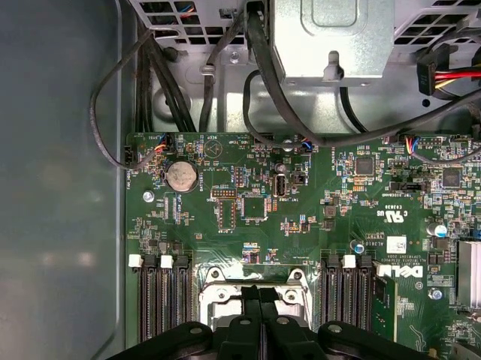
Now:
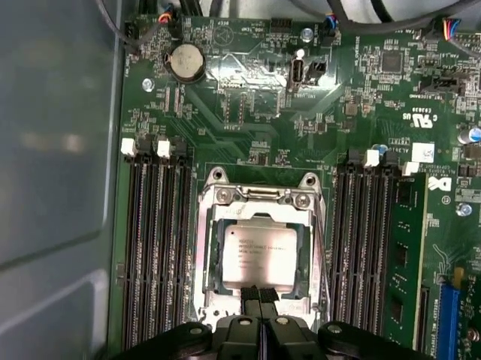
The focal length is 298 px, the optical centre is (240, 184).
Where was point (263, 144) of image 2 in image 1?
[254, 245]
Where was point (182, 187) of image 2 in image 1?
[184, 288]
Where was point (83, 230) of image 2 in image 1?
[100, 342]
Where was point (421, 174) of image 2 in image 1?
[391, 277]
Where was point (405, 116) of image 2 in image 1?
[379, 213]
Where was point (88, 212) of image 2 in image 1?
[103, 324]
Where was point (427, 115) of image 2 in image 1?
[398, 211]
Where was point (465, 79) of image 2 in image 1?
[430, 178]
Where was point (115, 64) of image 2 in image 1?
[118, 181]
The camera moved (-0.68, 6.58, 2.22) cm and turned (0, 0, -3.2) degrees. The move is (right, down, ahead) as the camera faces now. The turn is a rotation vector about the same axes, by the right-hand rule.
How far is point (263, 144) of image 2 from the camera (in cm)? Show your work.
Match in image 1: (254, 245)
Lens distortion: small
Without the rotation = (254, 245) rotated by (0, 0, 3.2) degrees = (251, 246)
Disparity in y = 246 - 144 = 102 px
Pixels from centre = 246 - 184 = 62 px
Depth = (focal length · move down - pixels from centre · move ahead) / disparity = (298 · 6.58 - 62 · 2.22) / 102 = (1960.84 - 137.64) / 102 = 1823.2 / 102 = 17.9 cm
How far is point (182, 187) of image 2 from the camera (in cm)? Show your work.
Match in image 1: (184, 288)
Lens distortion: small
Without the rotation = (184, 288) rotated by (0, 0, 3.2) degrees = (178, 285)
Disparity in y = 285 - 187 = 98 px
Pixels from centre = 285 - 184 = 101 px
Depth = (focal length · move down - pixels from centre · move ahead) / disparity = (298 · 6.58 - 101 · 2.22) / 98 = (1960.84 - 224.22) / 98 = 1736.62 / 98 = 17.7 cm
